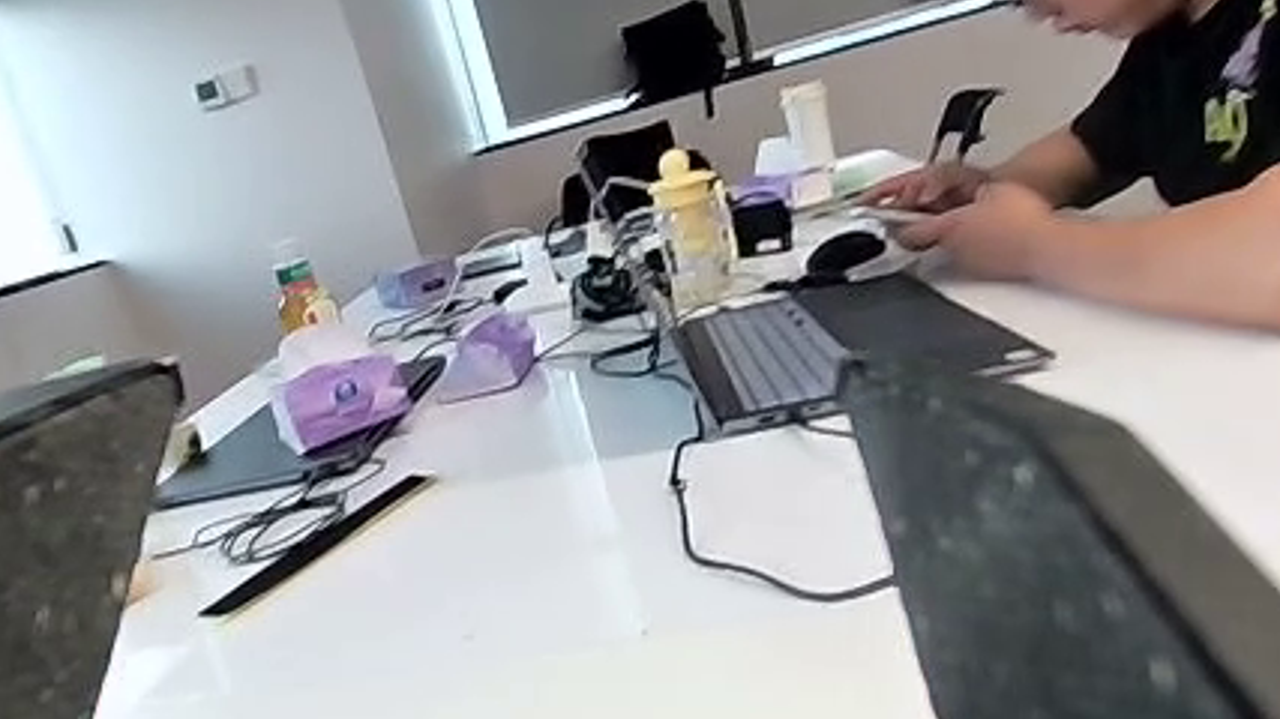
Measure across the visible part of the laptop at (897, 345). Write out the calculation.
Real span: about 27.3 cm
Edge pixels: (684, 364), (1019, 335)
Apparent span = sqrt((1019 - 684)^2 + (364 - 335)^2) = 336 px
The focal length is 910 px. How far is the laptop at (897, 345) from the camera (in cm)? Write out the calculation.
Distance = focal length * real span / apparent span = 910 * 27.3 / 336 = 73.9 cm
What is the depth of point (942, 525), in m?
0.082
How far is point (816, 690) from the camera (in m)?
0.390
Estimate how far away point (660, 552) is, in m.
0.544
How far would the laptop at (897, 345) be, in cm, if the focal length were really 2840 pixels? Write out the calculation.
Distance = focal length * real span / apparent span = 2840 * 27.3 / 336 = 230.8 cm
